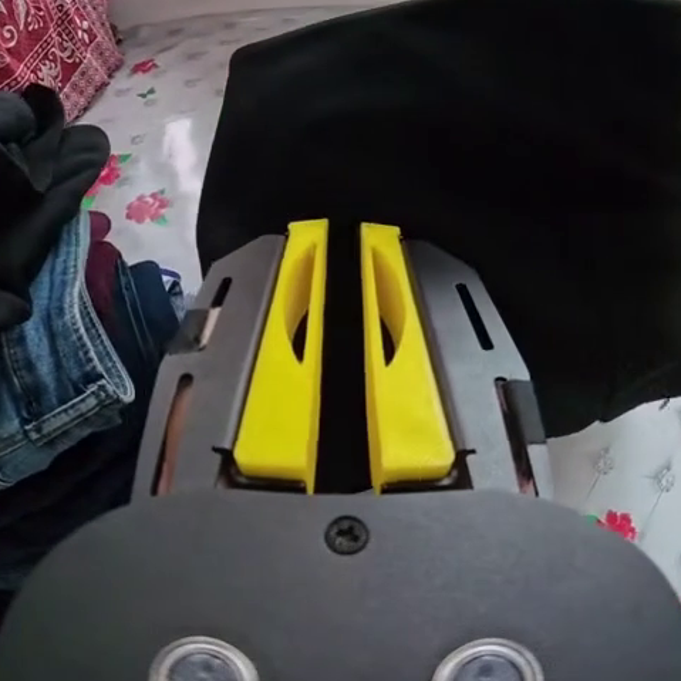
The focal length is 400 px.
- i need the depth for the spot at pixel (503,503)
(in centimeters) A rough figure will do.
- 6cm
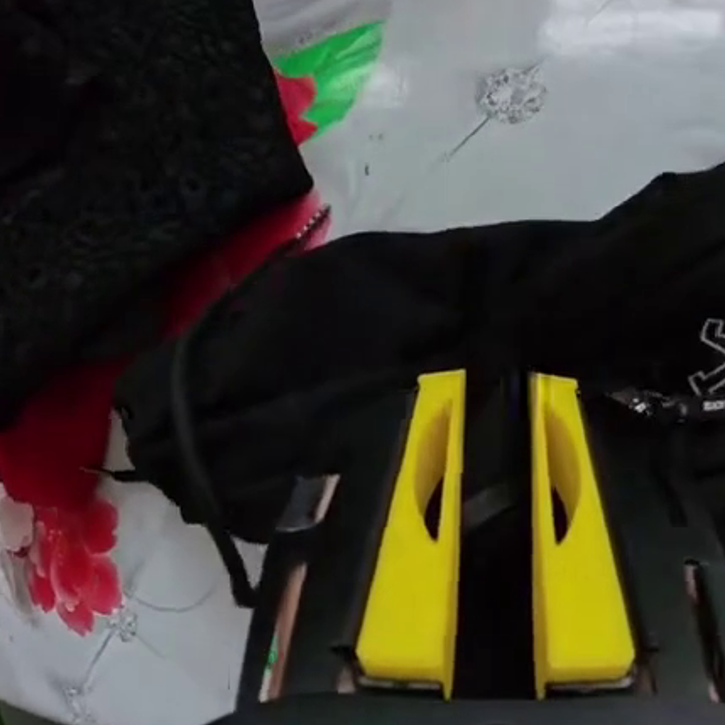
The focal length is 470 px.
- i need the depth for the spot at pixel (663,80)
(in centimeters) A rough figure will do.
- 19cm
